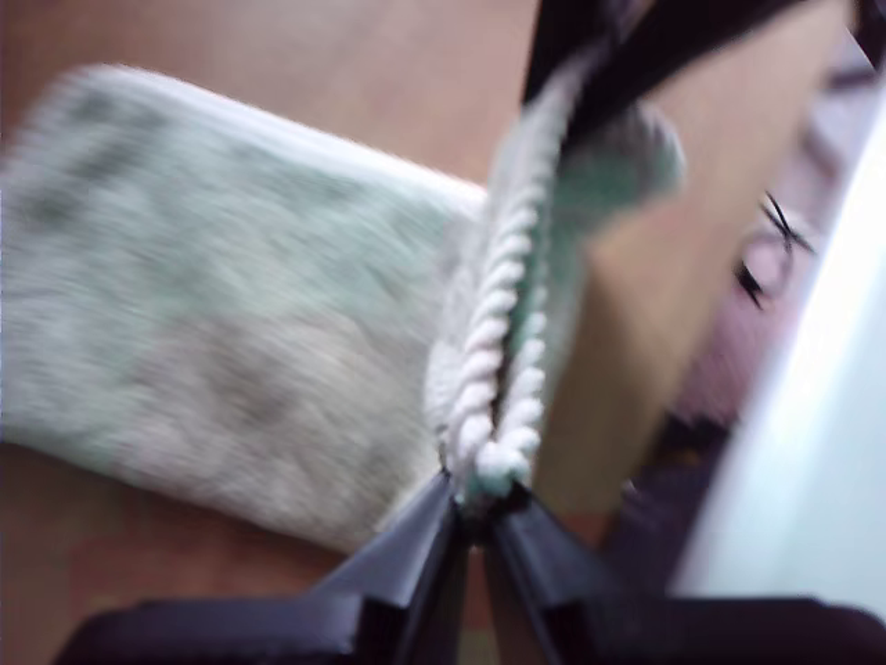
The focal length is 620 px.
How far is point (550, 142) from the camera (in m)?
0.14
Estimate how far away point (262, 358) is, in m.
0.20
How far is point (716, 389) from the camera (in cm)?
22.5
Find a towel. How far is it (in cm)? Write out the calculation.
Pixel: (229, 273)
Edges: (163, 492), (283, 120)
Size in pixels = √((283 - 163)² + (492 - 120)²) = 391 px
Physical size ≈ 13.5 cm
Depth = focal length · physical size / size in pixels = 620 · 13.5 / 391 = 21.4 cm
